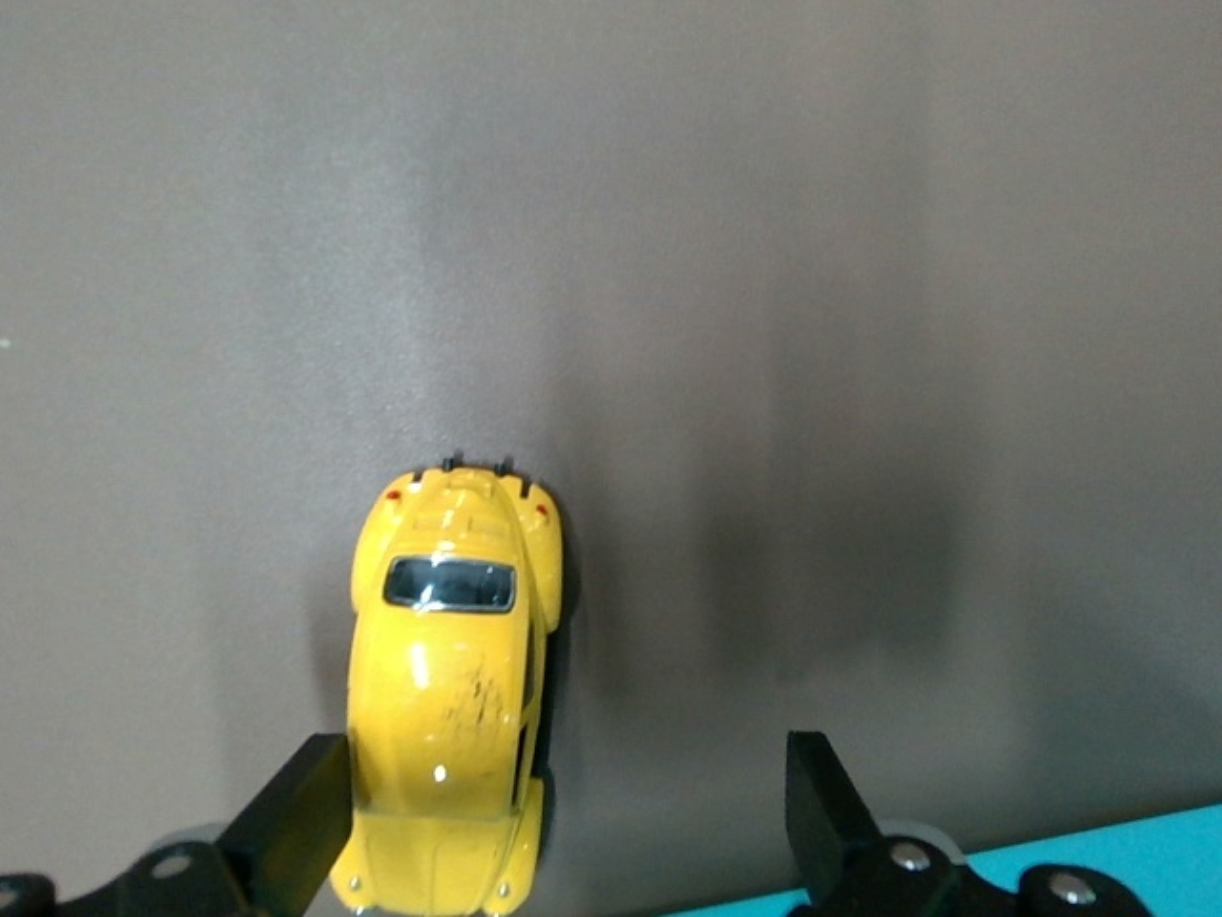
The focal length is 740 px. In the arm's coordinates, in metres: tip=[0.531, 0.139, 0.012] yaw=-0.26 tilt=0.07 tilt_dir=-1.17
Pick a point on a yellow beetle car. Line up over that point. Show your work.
Yellow beetle car: at (455, 564)
Where the gripper would land: (571, 709)
Gap right in the picture ≈ -0.022 m
Gap up in the picture ≈ 0.045 m
Picture right, in the arm's axes = (cos(yaw), sin(yaw)) = (cos(-0.26), sin(-0.26)) = (0.966, -0.257)
Picture up, in the arm's axes = (-sin(yaw), cos(yaw)) = (0.257, 0.966)
Move = gap right × picture right + gap up × picture up = -0.022 × (0.966, -0.257) + 0.045 × (0.257, 0.966) = (-0.010, 0.049) m
New position = tip + move = (0.531, 0.139) + (-0.010, 0.049) = (0.521, 0.188) m
Length of the move = √((-0.010)² + 0.049²) = 0.050 m
Lined up before moving (within 0.02 m)? 0.050 ≥ 0.02, so no
